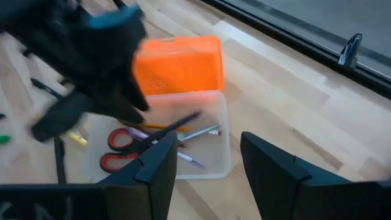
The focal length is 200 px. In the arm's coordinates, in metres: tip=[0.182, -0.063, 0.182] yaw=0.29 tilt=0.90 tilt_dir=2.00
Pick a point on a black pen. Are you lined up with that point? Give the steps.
Black pen: at (185, 120)
Where the gripper would land if it went straight down: (227, 193)
Gap right in the image ≈ -0.063 m
Gap up in the image ≈ 0.117 m
Image right, in the arm's axes = (cos(yaw), sin(yaw)) = (cos(0.29), sin(0.29)) = (0.958, 0.286)
Image up, in the arm's axes = (-sin(yaw), cos(yaw)) = (-0.286, 0.958)
Move = gap right * image right + gap up * image up = -0.063 * (0.958, 0.286) + 0.117 * (-0.286, 0.958) = (-0.094, 0.094) m
Target = tip + move = (0.182, -0.063) + (-0.094, 0.094) = (0.088, 0.031) m
Distance to move = sqrt((-0.094)^2 + 0.094^2) = 0.133 m
Lined up (within 0.02 m)? 0.133 >= 0.02, so no
